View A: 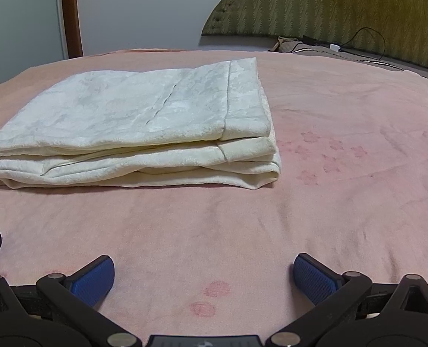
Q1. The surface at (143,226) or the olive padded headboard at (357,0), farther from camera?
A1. olive padded headboard at (357,0)

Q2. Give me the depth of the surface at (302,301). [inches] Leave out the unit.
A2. 5.0

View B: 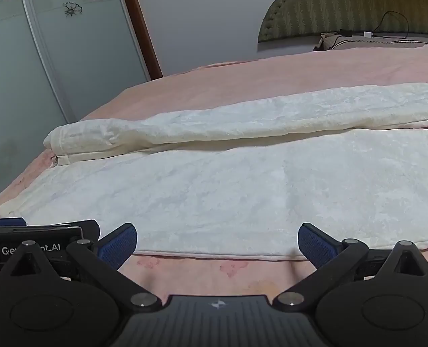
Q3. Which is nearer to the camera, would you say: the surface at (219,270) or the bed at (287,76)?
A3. surface at (219,270)

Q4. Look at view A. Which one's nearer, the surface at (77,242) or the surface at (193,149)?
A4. surface at (77,242)

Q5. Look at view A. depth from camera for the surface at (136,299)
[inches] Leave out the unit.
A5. 5.0

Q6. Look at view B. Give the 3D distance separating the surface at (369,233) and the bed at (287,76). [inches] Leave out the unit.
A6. 18.1

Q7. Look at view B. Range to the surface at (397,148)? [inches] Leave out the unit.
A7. 9.2

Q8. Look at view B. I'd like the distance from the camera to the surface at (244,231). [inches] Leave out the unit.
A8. 8.3

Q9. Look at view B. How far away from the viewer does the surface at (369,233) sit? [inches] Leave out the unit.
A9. 6.7

